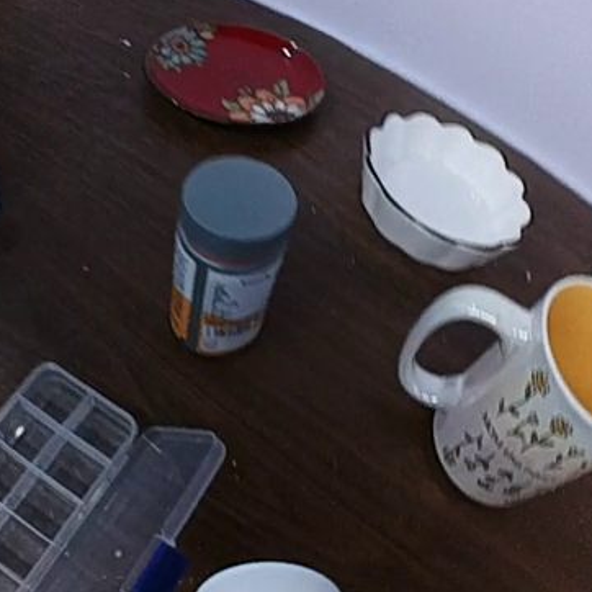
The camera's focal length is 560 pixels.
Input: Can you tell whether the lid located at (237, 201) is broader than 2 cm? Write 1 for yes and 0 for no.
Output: 1
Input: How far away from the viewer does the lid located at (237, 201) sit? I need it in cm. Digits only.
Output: 23.9
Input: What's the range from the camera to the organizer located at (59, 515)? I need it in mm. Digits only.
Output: 256
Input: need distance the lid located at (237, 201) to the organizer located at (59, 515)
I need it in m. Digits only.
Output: 0.176
